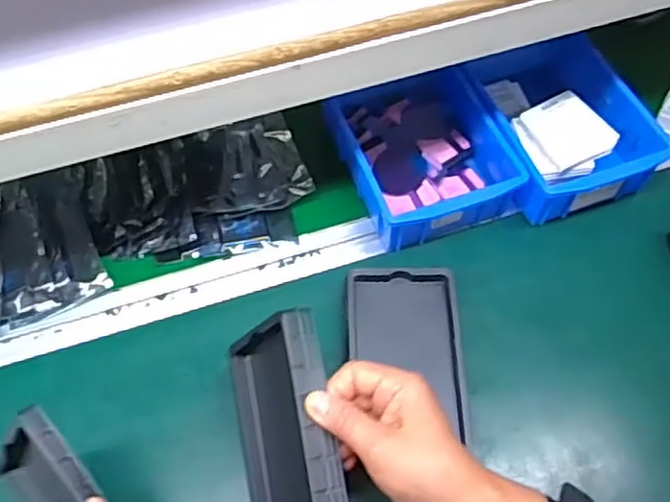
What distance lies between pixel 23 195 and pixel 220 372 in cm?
25.1

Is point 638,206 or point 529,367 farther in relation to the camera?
point 638,206

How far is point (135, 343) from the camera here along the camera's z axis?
1.865ft

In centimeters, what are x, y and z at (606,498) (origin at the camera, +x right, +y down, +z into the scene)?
(21.1, 19.3, 51.7)

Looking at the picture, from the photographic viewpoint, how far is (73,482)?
38.3cm

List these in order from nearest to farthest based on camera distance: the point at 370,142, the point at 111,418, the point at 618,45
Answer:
the point at 111,418
the point at 370,142
the point at 618,45

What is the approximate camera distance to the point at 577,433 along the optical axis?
53.5 cm

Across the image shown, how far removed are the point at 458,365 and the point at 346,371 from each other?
0.463 ft

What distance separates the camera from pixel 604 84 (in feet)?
2.13

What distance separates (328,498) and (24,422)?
18.9 cm

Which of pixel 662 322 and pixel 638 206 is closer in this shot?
pixel 662 322

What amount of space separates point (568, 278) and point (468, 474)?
26.4 cm

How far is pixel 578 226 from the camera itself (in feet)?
2.08

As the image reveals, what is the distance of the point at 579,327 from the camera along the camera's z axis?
57.4 cm

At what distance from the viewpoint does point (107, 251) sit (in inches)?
23.94

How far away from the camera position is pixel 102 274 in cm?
57.7

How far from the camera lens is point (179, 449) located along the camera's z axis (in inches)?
20.51

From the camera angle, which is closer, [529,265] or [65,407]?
[65,407]

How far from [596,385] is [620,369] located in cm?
2.5

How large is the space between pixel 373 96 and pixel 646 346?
352 millimetres

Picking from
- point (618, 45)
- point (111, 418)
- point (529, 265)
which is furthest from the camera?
point (618, 45)

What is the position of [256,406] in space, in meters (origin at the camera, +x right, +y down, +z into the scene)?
(-0.059, 0.117, 0.497)

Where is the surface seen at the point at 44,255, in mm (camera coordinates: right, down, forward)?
(-255, 5, 581)
